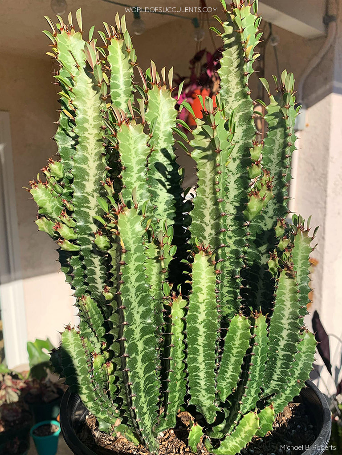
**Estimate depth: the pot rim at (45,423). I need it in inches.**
60.4 in.

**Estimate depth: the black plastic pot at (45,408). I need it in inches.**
62.9 in.

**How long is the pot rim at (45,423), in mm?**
99 mm.

